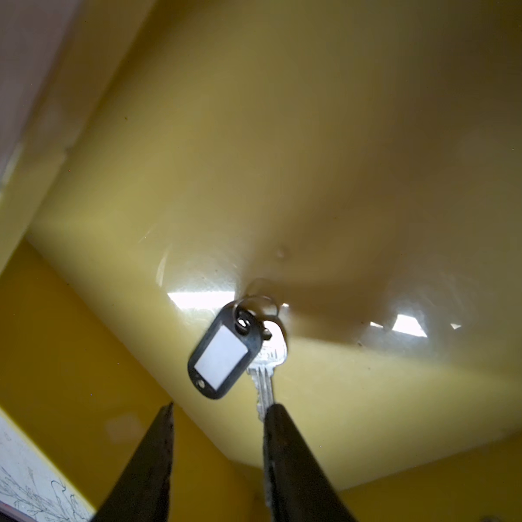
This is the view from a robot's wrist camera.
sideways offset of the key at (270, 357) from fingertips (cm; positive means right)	2
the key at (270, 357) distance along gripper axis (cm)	3
